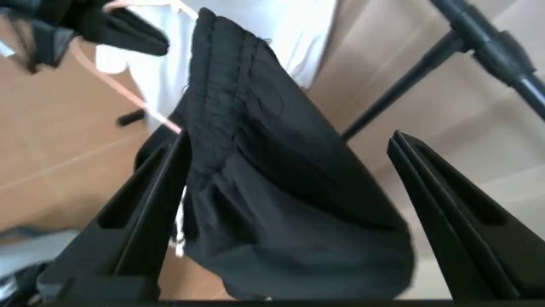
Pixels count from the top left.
Distance of pixel [68, 176] from the lens? Round it. 1.2 meters
Find the depth of pixel [60, 86]. Round it. 1.3 meters
From this vantage point, how far off is pixel [67, 162]? Round it. 1.2 meters
